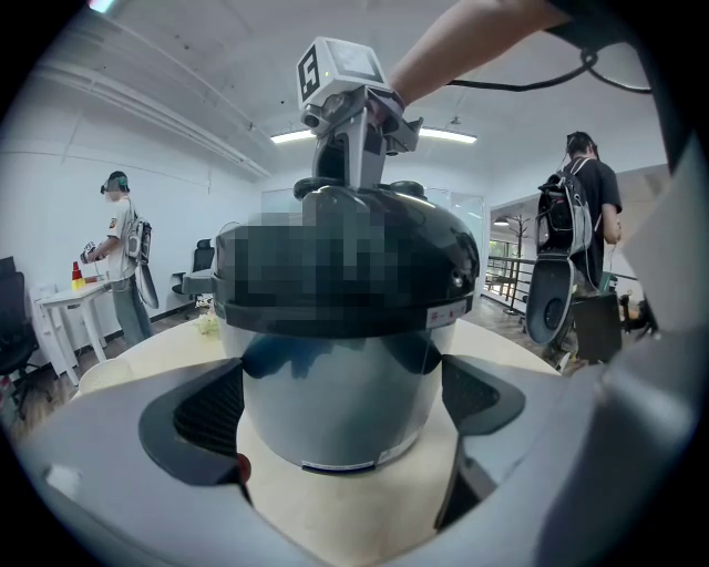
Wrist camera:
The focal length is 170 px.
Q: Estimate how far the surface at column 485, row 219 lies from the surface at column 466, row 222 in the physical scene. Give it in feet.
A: 1.7 ft.
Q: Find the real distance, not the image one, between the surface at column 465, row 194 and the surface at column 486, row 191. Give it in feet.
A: 2.2 ft.
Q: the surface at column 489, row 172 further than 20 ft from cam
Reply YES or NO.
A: NO.
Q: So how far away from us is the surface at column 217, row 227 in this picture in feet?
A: 9.1 ft.
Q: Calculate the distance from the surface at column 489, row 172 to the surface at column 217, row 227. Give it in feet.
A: 21.2 ft.
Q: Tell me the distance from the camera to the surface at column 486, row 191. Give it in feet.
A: 10.5 ft.
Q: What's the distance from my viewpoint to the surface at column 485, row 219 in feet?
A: 11.0 ft.
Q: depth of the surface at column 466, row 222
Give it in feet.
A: 11.5 ft.
